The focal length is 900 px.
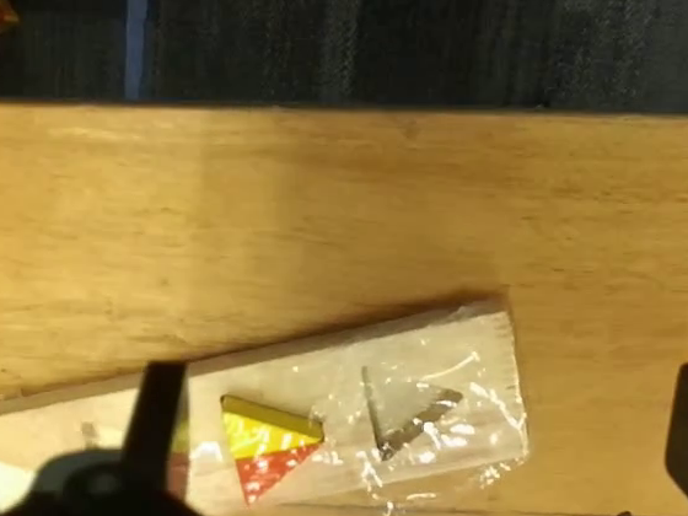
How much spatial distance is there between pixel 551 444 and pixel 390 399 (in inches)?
2.46

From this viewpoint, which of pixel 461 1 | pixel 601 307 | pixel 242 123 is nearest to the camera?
pixel 242 123

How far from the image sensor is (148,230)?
301mm

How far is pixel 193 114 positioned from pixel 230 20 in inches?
34.03

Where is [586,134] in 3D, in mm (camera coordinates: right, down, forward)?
(78, -40, 300)

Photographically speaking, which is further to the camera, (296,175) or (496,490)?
(496,490)

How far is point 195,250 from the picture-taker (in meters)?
0.303

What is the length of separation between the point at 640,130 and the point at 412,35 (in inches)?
33.87

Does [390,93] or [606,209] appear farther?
[390,93]

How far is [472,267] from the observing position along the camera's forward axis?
1.016ft

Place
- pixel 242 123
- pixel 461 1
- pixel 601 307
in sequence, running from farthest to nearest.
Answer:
1. pixel 461 1
2. pixel 601 307
3. pixel 242 123

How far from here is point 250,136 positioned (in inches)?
11.60

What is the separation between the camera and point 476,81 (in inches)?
45.15

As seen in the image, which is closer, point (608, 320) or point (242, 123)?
point (242, 123)

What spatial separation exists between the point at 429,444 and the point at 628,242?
0.096m

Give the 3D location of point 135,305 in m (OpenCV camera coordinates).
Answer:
(-0.072, 0.016, 0.307)

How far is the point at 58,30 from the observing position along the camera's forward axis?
3.643 ft

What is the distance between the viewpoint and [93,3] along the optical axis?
110.3 centimetres

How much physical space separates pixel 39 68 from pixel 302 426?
3.096 ft

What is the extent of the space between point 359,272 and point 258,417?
60 millimetres

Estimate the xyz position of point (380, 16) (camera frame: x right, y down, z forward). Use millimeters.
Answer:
(43, -297, 1122)

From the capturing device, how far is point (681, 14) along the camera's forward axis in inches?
44.84

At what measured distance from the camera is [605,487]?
0.334 meters
